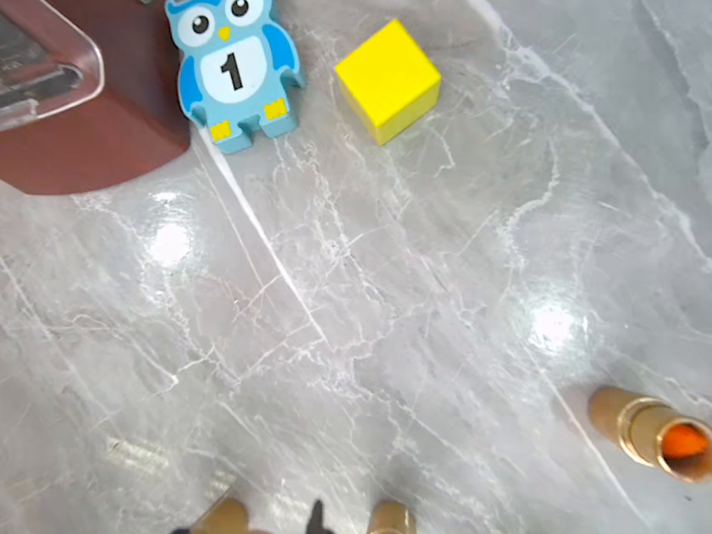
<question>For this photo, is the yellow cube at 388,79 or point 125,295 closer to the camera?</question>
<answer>the yellow cube at 388,79</answer>
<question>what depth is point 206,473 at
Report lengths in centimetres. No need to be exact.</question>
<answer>25 centimetres</answer>
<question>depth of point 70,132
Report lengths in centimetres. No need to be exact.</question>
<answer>20 centimetres</answer>
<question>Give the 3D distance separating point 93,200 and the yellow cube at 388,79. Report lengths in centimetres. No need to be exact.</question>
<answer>15 centimetres</answer>
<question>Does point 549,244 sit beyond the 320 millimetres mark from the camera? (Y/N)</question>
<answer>N</answer>
